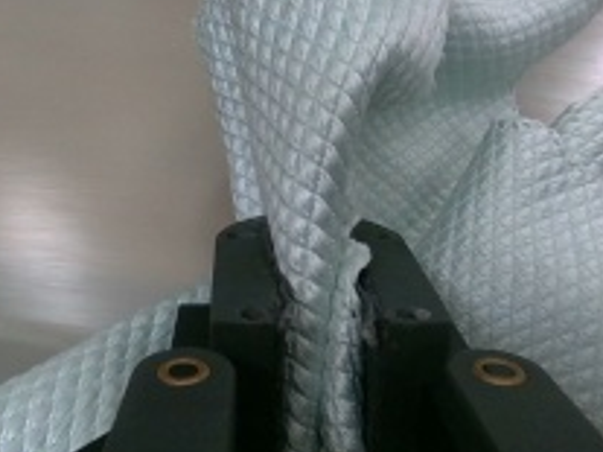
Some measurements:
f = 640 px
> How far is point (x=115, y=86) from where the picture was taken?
5.8 inches
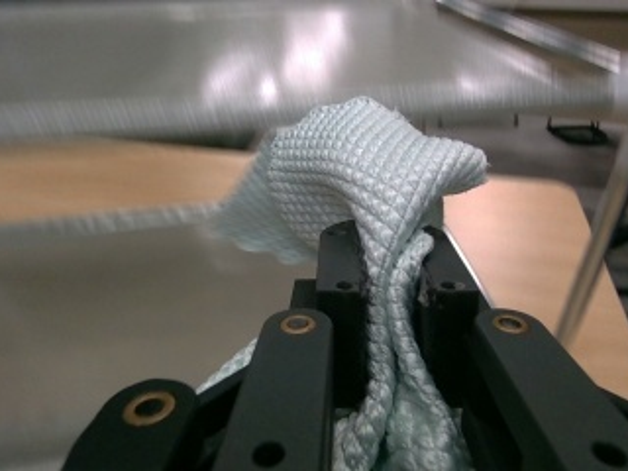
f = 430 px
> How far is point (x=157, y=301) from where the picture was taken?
13.9 inches
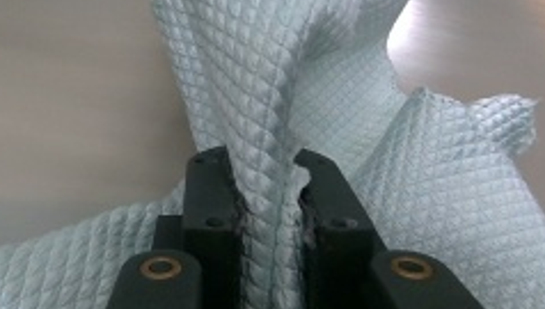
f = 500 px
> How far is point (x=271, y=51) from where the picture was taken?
3.5 inches
